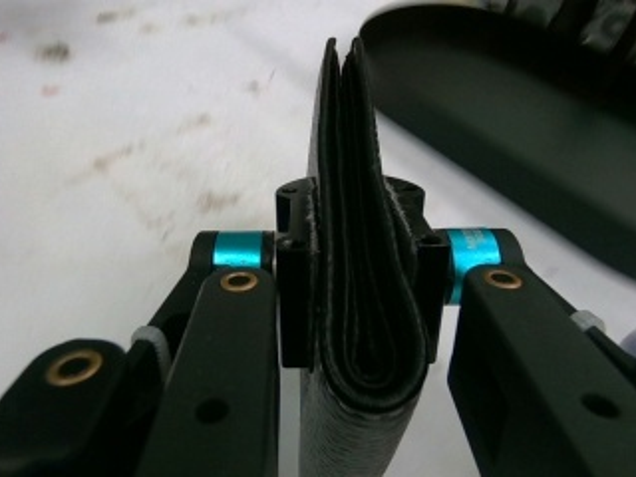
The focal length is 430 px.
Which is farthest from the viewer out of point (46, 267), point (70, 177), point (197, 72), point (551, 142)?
point (197, 72)

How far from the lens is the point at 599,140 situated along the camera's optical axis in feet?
0.932

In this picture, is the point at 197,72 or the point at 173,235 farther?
the point at 197,72

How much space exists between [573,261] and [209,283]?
0.663ft

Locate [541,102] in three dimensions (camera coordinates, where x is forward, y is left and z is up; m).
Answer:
(0.312, -0.161, 0.098)

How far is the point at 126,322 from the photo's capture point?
180 millimetres

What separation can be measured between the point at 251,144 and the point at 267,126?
2.0cm

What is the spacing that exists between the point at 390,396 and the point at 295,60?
1.010 ft

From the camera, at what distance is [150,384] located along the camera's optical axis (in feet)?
0.218

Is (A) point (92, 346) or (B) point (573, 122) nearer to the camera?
(A) point (92, 346)

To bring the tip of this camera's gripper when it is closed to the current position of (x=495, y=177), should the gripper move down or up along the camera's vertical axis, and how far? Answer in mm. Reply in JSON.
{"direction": "up", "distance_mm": 40}

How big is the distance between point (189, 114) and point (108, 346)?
0.243 meters

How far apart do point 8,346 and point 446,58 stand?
0.341m

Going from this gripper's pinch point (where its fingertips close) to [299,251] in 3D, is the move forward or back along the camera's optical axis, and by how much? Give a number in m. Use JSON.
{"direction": "back", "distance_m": 0.024}

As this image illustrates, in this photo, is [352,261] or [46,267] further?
[46,267]

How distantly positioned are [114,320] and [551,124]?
291 mm

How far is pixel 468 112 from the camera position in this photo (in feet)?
0.973

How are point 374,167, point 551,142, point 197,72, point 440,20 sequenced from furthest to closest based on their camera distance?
point 440,20 > point 197,72 > point 551,142 > point 374,167

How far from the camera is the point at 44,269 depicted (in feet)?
0.640

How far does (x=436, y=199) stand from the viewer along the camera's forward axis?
23.8cm

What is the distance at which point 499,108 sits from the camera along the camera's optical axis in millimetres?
303

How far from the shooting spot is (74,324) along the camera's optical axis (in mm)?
178

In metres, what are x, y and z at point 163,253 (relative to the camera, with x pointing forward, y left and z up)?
(0.205, 0.073, -0.007)

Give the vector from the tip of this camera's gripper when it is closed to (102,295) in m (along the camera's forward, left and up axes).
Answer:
(0.076, 0.102, -0.019)

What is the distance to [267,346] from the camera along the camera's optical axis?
0.062 meters

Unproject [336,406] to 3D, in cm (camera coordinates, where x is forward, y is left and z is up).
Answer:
(7.5, -0.3, -2.9)

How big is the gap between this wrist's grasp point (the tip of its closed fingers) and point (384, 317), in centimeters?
3.3
